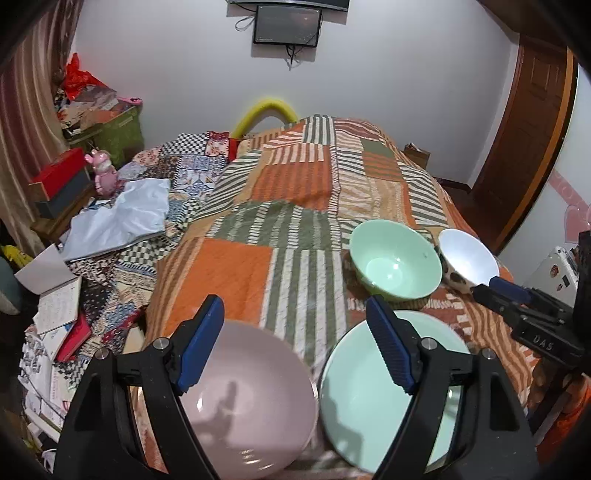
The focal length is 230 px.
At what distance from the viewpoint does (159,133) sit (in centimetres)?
136.3

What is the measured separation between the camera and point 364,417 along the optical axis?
0.535 feet

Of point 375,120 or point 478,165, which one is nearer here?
point 375,120

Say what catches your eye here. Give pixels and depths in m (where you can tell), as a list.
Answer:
- green bowl (395, 266): 0.333 m
- pale blue cloth (122, 218): 0.532 m
- pale green plate (365, 402): 0.176 m
- white bowl (467, 256): 0.353 m
- pink bowl (243, 402): 0.182 m
- wooden door (532, 140)

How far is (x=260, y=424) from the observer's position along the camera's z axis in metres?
0.164

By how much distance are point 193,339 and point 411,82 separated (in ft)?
6.218

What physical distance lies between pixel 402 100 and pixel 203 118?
57.85 inches

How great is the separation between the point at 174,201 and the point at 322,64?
4.191ft

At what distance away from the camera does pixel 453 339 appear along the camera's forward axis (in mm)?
210

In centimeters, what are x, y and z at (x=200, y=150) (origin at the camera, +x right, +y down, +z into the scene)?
(-41.5, -38.2, 87.5)

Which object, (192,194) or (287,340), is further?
(192,194)

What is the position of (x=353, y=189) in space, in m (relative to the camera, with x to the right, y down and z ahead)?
(0.130, -0.110, 0.497)

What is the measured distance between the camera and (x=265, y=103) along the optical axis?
131.9 centimetres

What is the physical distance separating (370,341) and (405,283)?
128 mm

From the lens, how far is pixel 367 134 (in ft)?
2.332

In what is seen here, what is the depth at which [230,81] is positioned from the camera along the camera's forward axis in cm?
119.9

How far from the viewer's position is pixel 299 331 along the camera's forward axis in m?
0.249

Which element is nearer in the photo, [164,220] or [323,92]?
[164,220]
